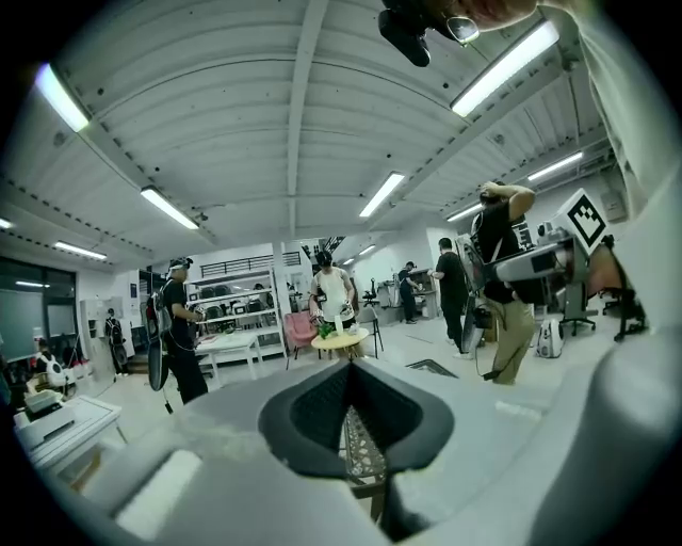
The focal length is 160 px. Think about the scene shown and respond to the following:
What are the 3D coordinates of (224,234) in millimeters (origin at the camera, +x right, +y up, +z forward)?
(-2737, 990, 3037)

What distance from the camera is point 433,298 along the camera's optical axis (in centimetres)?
357.0

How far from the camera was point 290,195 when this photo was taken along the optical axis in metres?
2.13

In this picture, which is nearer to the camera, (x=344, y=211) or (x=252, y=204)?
(x=252, y=204)

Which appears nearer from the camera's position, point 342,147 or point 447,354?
point 342,147

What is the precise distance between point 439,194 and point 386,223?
1.54 m

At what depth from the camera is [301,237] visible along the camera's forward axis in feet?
12.02

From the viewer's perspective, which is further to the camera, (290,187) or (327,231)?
(327,231)

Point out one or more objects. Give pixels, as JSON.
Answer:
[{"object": "ribbed ceiling", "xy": [308, 106]}]

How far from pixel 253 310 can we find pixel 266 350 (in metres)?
0.86

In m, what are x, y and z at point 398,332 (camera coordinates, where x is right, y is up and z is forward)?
(1.133, -1.182, 3.302)

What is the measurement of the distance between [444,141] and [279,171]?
2208 millimetres

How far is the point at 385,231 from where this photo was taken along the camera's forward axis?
419.0 centimetres

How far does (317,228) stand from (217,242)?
2412mm

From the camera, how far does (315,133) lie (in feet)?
4.40

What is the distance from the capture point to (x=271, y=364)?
2.60m

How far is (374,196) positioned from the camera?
2155 mm

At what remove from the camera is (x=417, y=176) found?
2224mm
